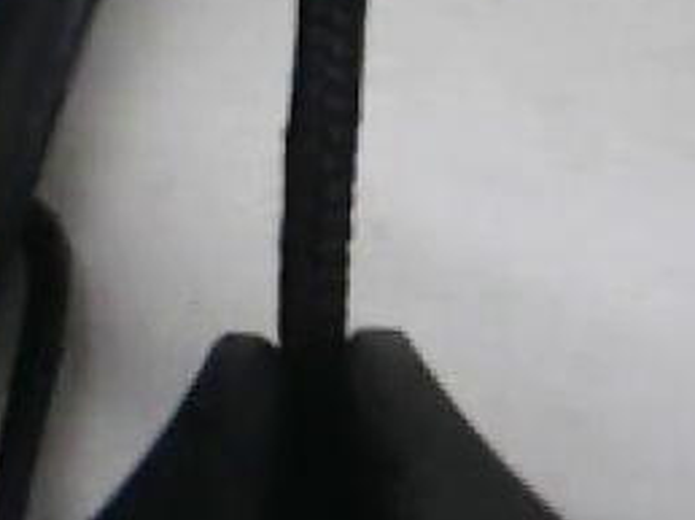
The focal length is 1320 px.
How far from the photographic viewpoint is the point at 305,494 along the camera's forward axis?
11.7 cm

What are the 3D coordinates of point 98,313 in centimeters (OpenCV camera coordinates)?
(-4.3, 0.9, 23.1)

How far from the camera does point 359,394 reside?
0.340 feet

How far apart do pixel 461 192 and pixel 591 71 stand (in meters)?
0.03

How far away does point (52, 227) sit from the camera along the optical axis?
8.85 inches

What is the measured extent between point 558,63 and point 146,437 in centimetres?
9.7

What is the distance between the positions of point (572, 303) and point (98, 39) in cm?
9.5

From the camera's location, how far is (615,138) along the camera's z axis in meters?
0.23

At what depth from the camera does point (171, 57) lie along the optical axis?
230 mm

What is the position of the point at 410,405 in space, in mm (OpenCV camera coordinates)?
(5, 11, 102)

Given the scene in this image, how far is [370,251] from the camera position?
0.23m

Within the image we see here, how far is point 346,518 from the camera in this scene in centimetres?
10.9

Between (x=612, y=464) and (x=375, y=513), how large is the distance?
0.506 feet

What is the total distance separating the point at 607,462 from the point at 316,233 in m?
0.14

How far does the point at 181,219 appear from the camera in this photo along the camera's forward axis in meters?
0.23

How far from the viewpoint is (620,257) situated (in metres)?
0.24

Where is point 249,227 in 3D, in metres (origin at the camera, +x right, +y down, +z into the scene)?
(-0.017, -0.006, 0.232)
